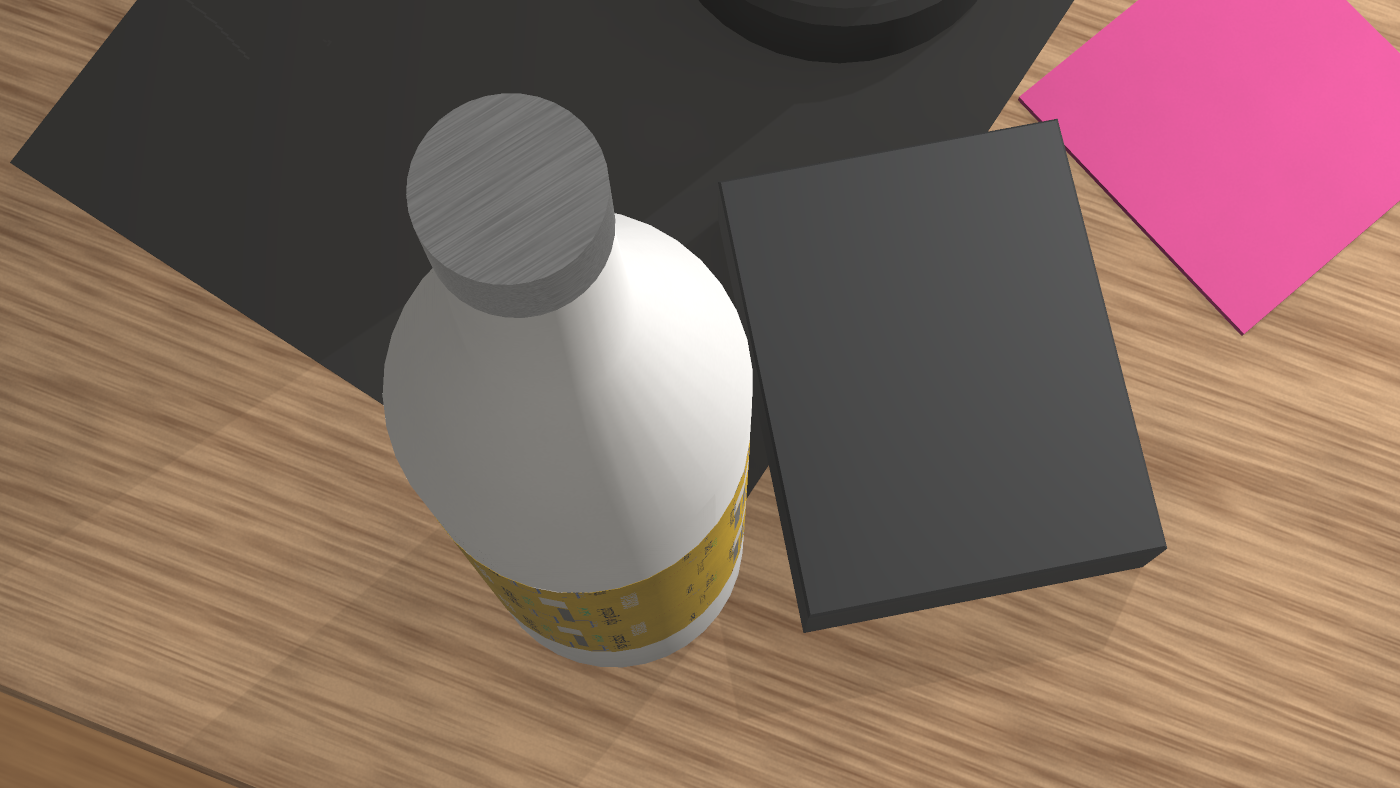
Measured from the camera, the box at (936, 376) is 553 mm away.
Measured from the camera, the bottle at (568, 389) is 341 mm away.
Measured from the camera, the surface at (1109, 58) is 611 mm away.
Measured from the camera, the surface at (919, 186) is 567 mm away.
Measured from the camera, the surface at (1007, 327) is 557 mm away.
